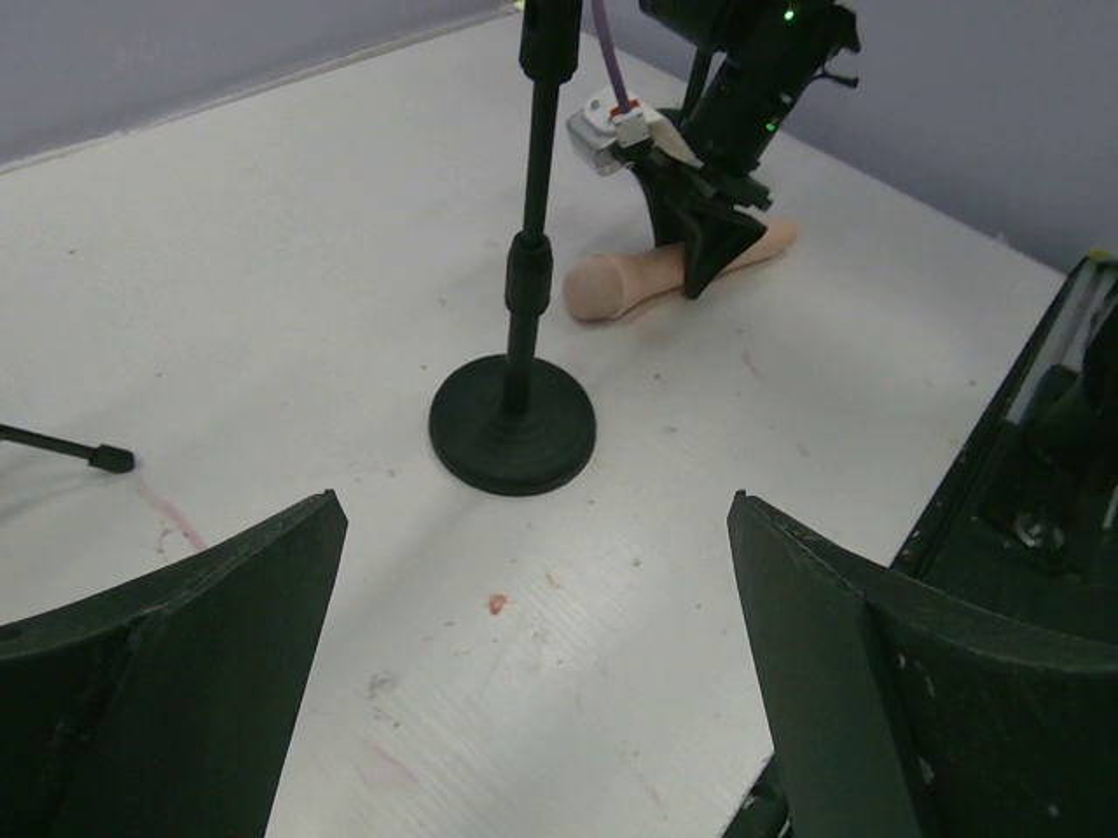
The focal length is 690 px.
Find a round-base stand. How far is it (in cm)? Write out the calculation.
Pixel: (514, 454)
Edge pixels: (430, 425), (594, 425)
Size in the image = 594 - 430 = 164 px
True size: about 10.6 cm
Distance = focal length * true size / size in the image = 690 * 10.6 / 164 = 44.6 cm
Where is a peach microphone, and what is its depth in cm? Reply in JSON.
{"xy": [612, 283], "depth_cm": 49.9}
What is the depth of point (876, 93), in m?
0.71
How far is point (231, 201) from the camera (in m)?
0.56
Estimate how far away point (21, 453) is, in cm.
39.9
